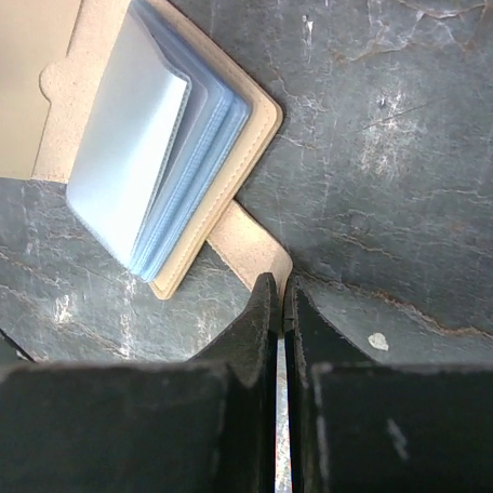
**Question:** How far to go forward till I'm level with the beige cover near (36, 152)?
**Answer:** 7.8 centimeters.

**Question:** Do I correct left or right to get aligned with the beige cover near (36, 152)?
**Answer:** Left.

